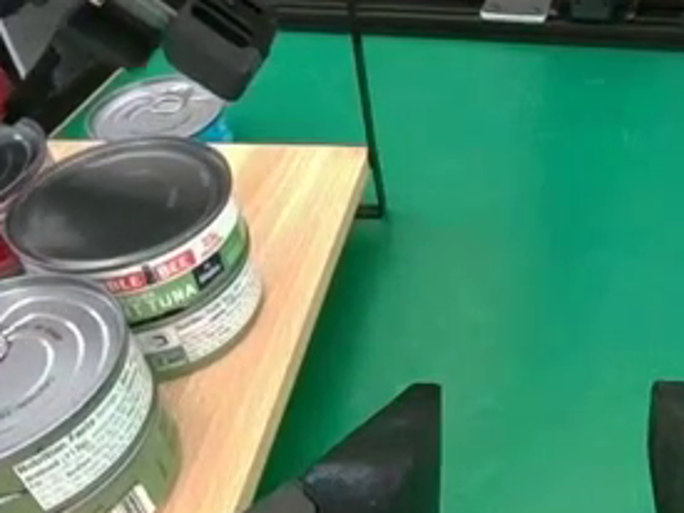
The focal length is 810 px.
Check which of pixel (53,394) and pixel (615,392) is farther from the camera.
pixel (615,392)
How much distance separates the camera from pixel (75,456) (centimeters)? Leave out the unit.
25.4
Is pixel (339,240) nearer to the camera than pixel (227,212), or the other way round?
pixel (227,212)
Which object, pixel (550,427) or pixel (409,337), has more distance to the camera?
pixel (409,337)
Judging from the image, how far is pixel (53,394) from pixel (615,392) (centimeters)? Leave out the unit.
23.0
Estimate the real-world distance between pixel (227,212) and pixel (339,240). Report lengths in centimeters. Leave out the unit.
9.2
